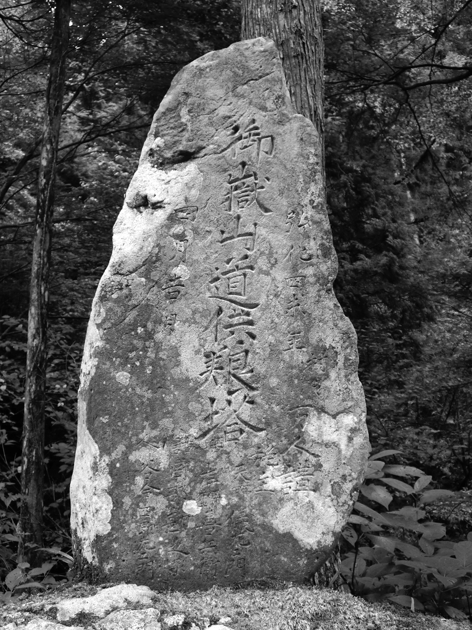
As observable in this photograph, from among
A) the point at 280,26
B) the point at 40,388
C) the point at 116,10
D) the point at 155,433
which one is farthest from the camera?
the point at 116,10

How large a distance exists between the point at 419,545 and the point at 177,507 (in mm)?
1287

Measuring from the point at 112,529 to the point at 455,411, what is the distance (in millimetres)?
4184

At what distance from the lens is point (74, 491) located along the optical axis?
2.57 meters

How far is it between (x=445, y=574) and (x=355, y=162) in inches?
181

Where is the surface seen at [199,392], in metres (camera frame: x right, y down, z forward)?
(-0.17, 0.35, 2.63)

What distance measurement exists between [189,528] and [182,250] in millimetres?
1259

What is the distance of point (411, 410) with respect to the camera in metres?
5.97

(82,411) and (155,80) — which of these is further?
(155,80)

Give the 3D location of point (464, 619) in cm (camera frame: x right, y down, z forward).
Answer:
(113, 150, 285)

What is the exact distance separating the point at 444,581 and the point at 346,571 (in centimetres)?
60

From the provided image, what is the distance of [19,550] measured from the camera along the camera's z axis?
438cm

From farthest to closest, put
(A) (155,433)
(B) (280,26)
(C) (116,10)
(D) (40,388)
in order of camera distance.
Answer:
1. (C) (116,10)
2. (D) (40,388)
3. (B) (280,26)
4. (A) (155,433)

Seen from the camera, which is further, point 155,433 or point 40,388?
point 40,388

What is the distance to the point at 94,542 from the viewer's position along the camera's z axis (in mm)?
2465

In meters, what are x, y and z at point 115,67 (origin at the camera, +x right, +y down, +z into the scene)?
(-1.25, -2.57, 6.00)

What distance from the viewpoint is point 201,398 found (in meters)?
2.62

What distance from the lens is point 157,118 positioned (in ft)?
9.58

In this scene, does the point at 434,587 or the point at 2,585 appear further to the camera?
the point at 2,585

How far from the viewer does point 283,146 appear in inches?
112

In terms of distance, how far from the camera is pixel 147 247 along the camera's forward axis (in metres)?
2.72

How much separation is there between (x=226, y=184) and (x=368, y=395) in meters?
3.44

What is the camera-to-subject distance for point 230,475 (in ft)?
8.45
